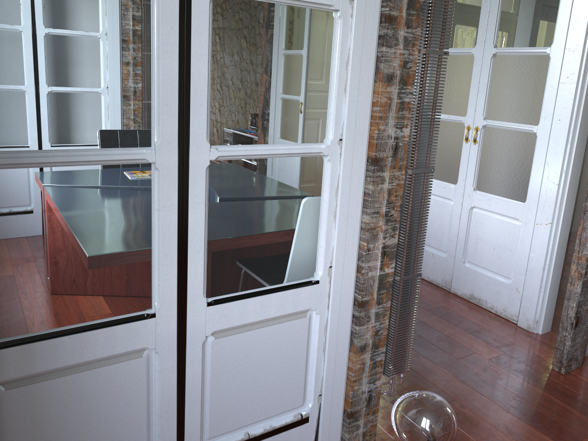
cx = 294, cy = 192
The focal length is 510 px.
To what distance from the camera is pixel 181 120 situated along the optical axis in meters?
1.31

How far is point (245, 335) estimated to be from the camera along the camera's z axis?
1.59 m

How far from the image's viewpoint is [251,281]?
61.3 inches

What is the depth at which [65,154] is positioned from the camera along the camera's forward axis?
1.19 metres

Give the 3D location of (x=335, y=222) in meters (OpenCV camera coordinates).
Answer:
(0.13, 0.10, 1.67)

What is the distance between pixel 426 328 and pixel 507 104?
141 cm

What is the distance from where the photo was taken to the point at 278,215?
156 centimetres

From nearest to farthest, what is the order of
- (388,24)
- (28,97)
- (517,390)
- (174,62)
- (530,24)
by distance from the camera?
(28,97) → (174,62) → (388,24) → (517,390) → (530,24)

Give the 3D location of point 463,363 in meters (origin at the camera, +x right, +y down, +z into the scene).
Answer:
(0.87, 0.88, 2.60)

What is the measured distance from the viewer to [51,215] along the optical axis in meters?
1.21

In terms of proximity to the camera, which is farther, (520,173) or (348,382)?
(520,173)

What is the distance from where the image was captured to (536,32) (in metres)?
2.85

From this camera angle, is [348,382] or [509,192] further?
[509,192]

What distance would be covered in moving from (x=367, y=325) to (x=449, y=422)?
0.43 m

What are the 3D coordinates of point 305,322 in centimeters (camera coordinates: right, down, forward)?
(4, 44, 171)

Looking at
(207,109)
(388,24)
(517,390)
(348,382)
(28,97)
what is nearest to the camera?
(28,97)

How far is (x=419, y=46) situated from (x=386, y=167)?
0.41m

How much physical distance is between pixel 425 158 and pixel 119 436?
1283 millimetres

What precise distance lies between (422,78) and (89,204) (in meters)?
1.09

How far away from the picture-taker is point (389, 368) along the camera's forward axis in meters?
1.91

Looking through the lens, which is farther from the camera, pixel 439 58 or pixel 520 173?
pixel 520 173

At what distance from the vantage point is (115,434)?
55.9 inches

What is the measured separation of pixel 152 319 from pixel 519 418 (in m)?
1.70
